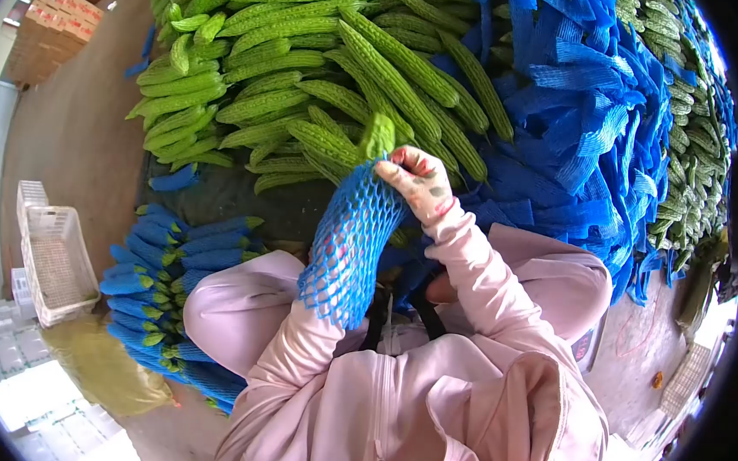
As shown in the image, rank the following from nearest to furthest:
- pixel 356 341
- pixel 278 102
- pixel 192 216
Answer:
pixel 356 341
pixel 278 102
pixel 192 216

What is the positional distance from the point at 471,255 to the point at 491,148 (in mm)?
336

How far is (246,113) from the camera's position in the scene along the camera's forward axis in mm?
539

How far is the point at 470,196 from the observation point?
56.0 cm

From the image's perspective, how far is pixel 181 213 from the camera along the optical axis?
75.3cm

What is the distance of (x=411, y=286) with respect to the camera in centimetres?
63.8

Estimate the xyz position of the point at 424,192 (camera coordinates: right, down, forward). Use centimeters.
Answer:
(6.4, -4.3, 30.0)

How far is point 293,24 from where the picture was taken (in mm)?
409

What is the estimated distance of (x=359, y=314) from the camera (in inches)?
12.69

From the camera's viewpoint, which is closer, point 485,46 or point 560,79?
point 560,79

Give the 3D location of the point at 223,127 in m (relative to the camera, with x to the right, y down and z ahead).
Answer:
(-0.440, -0.309, 0.674)

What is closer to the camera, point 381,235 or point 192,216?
point 381,235

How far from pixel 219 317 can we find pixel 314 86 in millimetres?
474

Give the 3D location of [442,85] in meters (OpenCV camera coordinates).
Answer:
(0.141, -0.261, 0.422)

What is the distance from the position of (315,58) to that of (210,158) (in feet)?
1.515

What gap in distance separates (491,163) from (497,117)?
10.5 centimetres

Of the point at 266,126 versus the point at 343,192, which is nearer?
the point at 343,192

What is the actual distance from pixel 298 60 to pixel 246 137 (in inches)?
8.85

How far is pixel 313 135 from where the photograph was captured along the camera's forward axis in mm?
482

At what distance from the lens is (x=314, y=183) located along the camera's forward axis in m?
0.692

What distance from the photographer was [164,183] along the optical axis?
713 millimetres

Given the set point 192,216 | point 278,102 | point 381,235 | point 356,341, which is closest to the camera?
point 381,235

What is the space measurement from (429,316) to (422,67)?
1.469 ft
